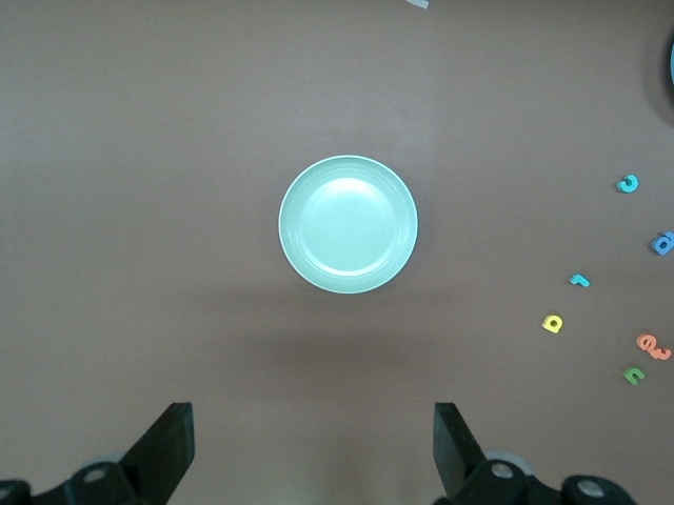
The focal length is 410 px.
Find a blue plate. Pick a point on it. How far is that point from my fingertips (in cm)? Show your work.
Where the fingertips would meet: pixel (314, 411), depth ≈ 16.4 cm
Blue plate: pixel (348, 216), depth ≈ 59.6 cm
Forward = object depth − fingertip depth = 59.6 − 16.4 = 43.2 cm
Right of the fingertips ≈ 2.2 cm
Down from the fingertips ≈ -12.2 cm
Distance = √(forward² + right² + down²) = √(43.2² + 2.2² + (-12.2)²) = 44.9 cm
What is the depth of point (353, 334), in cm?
62.9
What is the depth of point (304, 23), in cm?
56.4
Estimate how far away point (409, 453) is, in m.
0.658
